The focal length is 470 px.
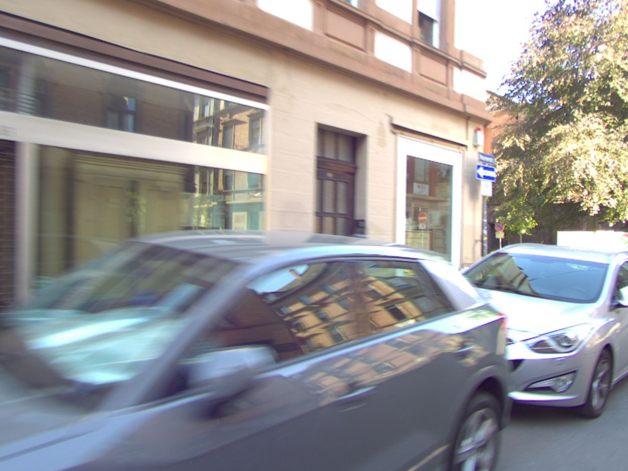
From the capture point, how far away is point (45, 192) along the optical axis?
187 inches

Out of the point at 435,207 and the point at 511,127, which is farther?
the point at 511,127

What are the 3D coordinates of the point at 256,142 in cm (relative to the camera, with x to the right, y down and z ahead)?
(-84, -127, 668)

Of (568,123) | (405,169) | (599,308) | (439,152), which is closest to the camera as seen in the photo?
(599,308)

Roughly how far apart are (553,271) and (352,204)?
3.16 m

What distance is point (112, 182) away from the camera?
210 inches

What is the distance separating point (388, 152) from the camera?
325 inches

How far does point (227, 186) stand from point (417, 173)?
5.07m

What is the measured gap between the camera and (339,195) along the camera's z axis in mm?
8438

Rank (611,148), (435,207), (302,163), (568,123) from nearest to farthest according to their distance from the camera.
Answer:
(302,163) → (435,207) → (611,148) → (568,123)

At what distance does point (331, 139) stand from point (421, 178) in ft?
10.9

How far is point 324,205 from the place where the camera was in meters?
8.66

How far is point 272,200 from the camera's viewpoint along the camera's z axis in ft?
21.4

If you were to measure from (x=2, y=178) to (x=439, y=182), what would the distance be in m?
8.00

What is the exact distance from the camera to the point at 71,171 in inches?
204

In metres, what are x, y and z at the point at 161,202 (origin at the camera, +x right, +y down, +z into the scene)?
(-1.90, -0.40, 5.73)

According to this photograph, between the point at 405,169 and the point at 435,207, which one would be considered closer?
the point at 405,169

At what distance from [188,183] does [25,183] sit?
90.5 inches

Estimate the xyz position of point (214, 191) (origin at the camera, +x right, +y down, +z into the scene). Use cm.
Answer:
(-146, -62, 680)

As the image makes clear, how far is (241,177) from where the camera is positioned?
6.89 metres

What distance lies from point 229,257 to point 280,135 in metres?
4.92

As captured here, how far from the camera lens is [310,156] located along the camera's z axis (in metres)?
7.00
